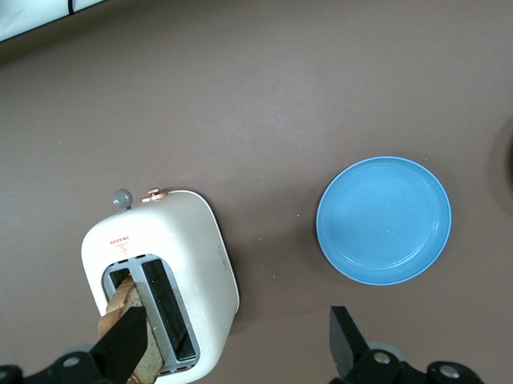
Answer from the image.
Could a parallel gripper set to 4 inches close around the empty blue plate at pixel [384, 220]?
No.
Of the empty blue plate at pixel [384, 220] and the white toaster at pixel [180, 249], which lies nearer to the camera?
The white toaster.
